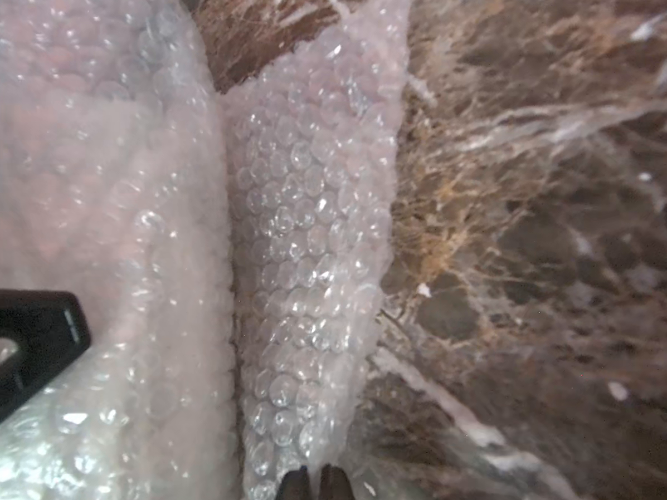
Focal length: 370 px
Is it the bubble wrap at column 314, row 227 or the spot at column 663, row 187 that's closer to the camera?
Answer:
The spot at column 663, row 187.
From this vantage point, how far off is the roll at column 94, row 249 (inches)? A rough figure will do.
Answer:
Approx. 4 in.
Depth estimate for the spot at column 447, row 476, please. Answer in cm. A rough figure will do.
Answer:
Approx. 10 cm.
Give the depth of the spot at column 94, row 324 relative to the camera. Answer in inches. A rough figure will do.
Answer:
Approx. 4 in.
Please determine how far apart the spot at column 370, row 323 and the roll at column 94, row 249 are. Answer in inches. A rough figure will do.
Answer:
Approx. 3 in.
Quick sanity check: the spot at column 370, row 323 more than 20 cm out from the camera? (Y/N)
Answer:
N.
